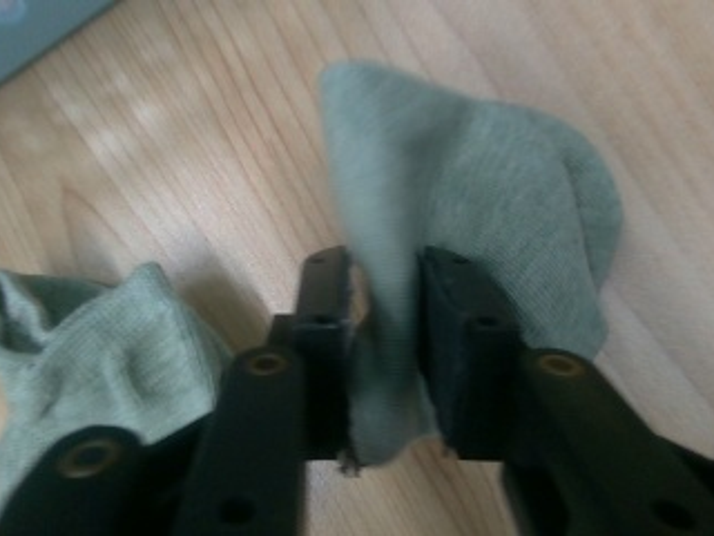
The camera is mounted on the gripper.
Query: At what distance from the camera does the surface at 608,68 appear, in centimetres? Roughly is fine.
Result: 13 cm
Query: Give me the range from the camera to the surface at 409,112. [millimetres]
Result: 94 mm
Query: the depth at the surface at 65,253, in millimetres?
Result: 131 mm
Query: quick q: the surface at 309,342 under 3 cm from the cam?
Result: no
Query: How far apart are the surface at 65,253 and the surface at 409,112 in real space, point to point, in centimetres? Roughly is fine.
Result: 10 cm
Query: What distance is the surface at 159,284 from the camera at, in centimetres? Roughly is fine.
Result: 11 cm
